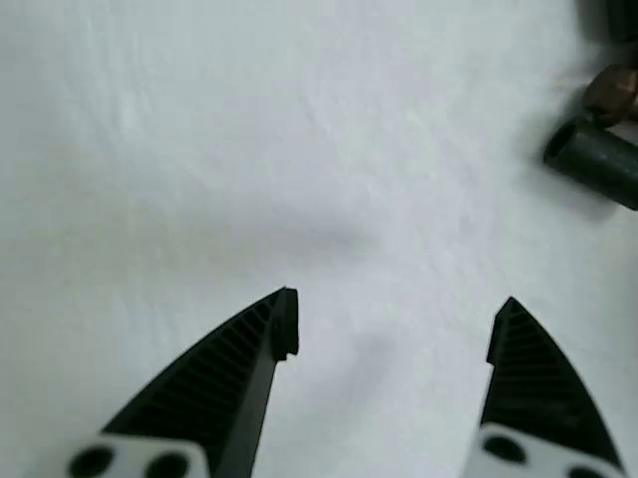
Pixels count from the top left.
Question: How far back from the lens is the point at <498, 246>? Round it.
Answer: 0.16 m

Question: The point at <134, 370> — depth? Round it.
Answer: 0.18 m

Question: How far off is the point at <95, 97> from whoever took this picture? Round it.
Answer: 0.16 m

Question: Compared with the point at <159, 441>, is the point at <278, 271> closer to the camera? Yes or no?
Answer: No

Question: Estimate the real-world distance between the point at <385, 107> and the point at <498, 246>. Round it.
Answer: 0.06 m

